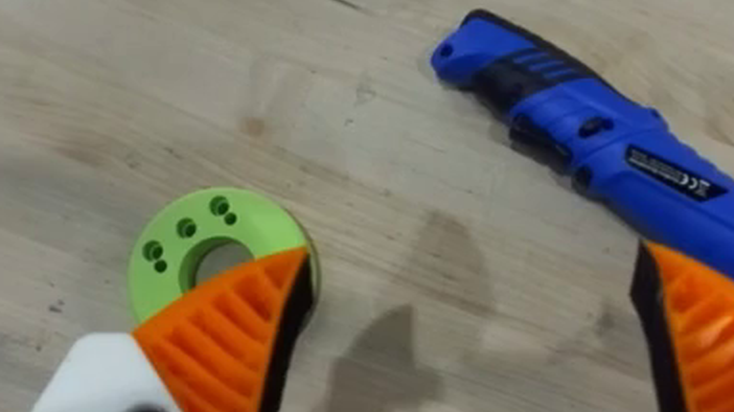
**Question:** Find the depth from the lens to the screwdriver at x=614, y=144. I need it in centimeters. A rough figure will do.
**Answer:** 29 centimeters.

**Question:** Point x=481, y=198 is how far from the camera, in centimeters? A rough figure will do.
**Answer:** 33 centimeters.

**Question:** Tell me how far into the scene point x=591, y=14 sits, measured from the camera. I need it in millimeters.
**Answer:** 347 millimeters.

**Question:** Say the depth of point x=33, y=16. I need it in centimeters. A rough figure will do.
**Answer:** 38 centimeters.

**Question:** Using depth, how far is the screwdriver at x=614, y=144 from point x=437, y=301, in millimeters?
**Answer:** 107 millimeters.

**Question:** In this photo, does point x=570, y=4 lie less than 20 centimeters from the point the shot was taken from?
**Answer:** No.

